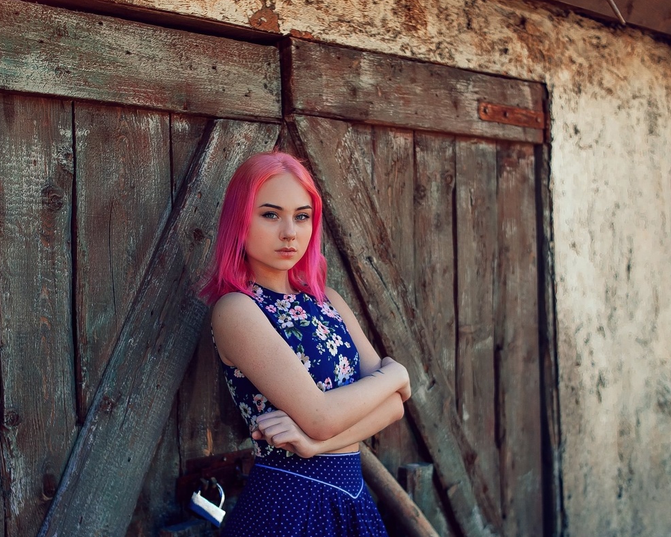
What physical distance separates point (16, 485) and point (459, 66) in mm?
2224

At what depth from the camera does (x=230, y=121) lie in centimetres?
248

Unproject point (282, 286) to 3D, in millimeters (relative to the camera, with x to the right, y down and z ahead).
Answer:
(-154, 52, 2282)

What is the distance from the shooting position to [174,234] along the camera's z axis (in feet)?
7.66

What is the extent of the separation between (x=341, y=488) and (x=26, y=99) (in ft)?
4.49

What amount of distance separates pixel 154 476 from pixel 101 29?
130 centimetres

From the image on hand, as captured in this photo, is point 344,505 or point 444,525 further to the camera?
point 444,525

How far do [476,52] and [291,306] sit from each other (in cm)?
156

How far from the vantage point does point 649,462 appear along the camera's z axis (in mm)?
3922

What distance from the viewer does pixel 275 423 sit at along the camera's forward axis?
79.2 inches

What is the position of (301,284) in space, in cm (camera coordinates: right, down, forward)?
(-10, 5, 233)

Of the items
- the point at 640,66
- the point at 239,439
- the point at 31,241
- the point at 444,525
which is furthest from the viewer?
the point at 640,66

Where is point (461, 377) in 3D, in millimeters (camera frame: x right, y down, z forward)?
(512, 443, 3200)

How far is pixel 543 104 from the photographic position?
11.3 feet

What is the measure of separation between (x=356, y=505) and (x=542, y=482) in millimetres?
1582

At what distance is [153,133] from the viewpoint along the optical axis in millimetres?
2331

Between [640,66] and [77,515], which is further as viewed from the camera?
[640,66]

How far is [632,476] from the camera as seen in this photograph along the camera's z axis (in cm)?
383

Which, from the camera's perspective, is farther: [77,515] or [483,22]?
[483,22]

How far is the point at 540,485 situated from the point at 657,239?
4.49ft

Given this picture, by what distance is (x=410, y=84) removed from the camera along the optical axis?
2.97 metres

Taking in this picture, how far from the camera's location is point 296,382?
2.00 m

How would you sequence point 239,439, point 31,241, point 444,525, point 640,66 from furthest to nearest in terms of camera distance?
1. point 640,66
2. point 444,525
3. point 239,439
4. point 31,241
